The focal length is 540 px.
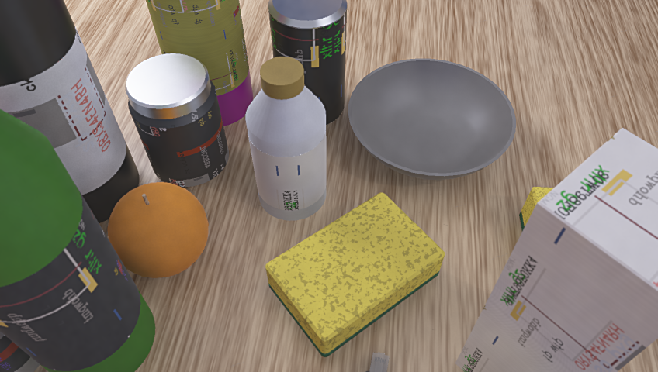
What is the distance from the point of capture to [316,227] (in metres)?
0.455

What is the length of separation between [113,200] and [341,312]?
218 millimetres

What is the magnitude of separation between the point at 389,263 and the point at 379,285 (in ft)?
0.063

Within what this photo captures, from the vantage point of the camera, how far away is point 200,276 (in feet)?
1.401

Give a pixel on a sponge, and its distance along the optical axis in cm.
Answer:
[353, 272], 39.2 cm

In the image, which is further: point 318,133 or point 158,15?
point 158,15

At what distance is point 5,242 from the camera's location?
9.34 inches

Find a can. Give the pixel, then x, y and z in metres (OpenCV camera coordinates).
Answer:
(313, 46), at (-0.012, -0.115, 0.446)

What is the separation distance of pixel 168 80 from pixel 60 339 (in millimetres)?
205

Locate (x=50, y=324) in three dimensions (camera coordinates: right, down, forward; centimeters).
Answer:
(-15.0, 7.5, 29.2)

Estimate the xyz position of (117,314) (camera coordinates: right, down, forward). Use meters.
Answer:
(-0.130, 0.079, 0.333)

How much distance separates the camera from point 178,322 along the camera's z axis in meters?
0.403

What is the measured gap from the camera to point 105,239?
315 mm

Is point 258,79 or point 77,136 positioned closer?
point 77,136

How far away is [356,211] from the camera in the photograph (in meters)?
0.426

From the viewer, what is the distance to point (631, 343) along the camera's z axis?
23.3cm

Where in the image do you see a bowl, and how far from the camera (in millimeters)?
(431, 118), 529 millimeters

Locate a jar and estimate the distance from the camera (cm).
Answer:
[178,118], 41.7 cm

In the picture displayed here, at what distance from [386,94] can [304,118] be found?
17.0 cm

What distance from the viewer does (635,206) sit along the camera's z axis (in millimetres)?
230

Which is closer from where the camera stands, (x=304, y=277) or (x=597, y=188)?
(x=597, y=188)
